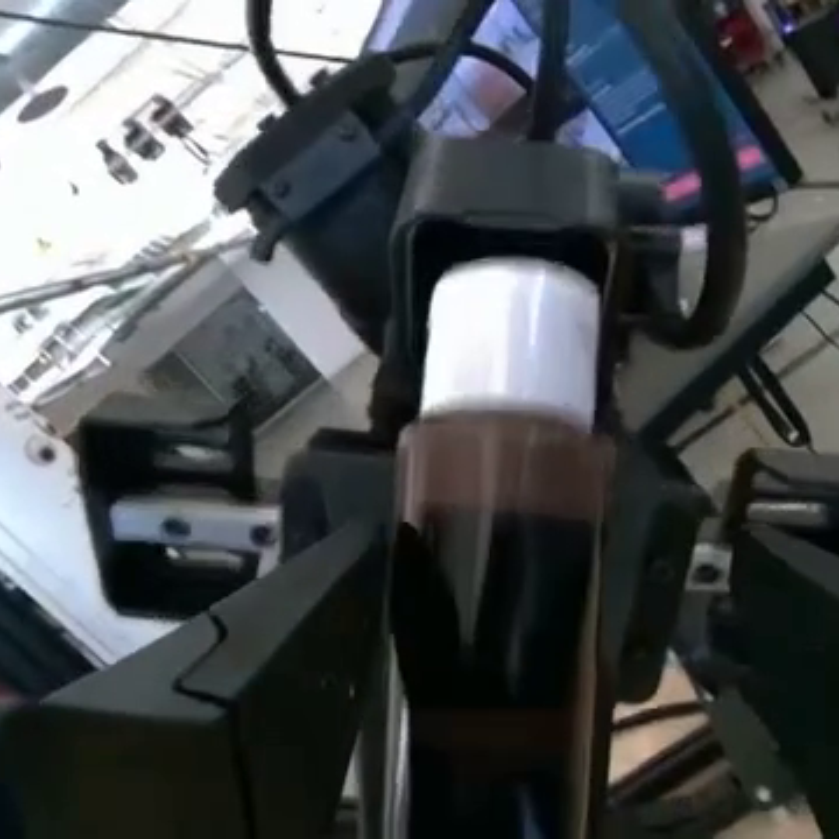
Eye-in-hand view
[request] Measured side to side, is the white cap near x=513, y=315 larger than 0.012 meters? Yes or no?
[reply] yes
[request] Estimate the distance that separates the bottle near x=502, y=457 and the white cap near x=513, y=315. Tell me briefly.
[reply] Best guess: 0.022 meters.
